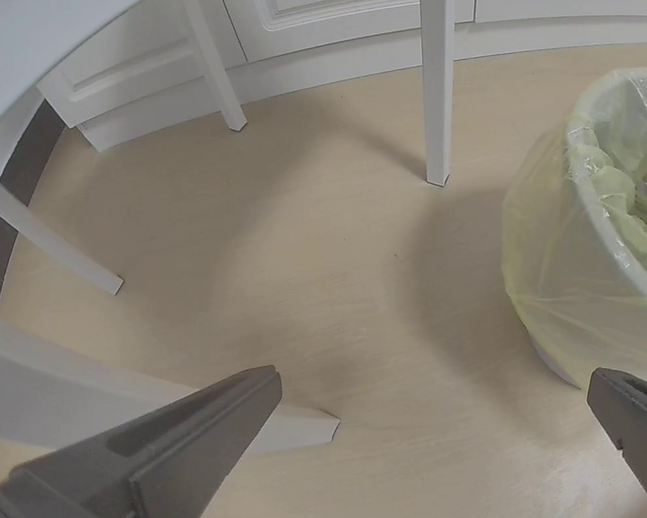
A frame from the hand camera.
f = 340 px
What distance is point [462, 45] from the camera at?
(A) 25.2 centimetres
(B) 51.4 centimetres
B
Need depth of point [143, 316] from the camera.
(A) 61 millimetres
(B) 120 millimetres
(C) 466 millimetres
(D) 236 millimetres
C
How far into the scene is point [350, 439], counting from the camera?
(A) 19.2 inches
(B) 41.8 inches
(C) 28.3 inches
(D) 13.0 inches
D
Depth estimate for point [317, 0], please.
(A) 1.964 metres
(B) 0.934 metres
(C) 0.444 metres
C
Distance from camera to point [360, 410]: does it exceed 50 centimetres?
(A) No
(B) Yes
A
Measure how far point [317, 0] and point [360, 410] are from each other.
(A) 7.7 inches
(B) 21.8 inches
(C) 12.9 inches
B
